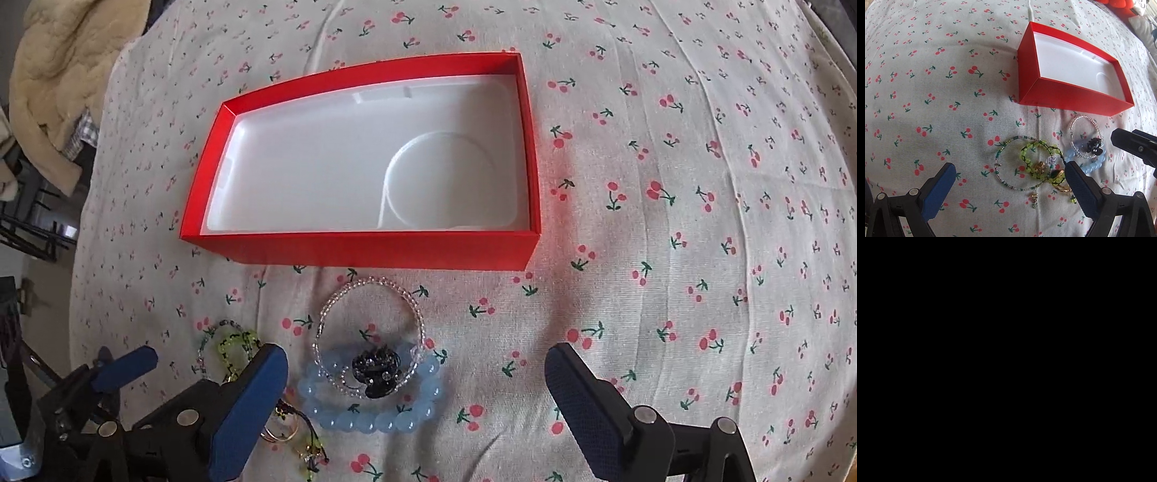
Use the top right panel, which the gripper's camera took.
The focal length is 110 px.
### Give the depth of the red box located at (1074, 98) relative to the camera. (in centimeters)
14 centimeters

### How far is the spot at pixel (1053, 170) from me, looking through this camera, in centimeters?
15 centimeters

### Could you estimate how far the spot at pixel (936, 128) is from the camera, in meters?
0.13 meters

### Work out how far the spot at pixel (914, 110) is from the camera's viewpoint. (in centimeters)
12 centimeters

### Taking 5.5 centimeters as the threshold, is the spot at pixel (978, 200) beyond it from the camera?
yes

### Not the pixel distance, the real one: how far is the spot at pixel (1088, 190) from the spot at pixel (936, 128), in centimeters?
15 centimeters

